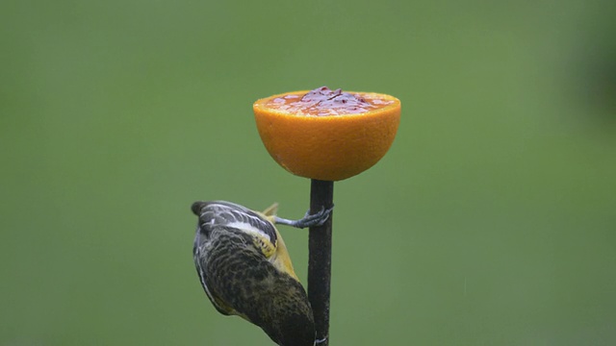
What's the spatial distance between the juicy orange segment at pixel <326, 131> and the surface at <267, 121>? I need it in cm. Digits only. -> 3.3
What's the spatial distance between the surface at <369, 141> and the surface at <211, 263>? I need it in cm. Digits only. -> 18.7
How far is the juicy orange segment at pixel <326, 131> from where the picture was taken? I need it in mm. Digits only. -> 467
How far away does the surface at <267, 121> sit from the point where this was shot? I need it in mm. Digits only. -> 479
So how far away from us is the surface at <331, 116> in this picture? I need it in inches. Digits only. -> 18.4
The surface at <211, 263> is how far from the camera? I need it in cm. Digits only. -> 61.8
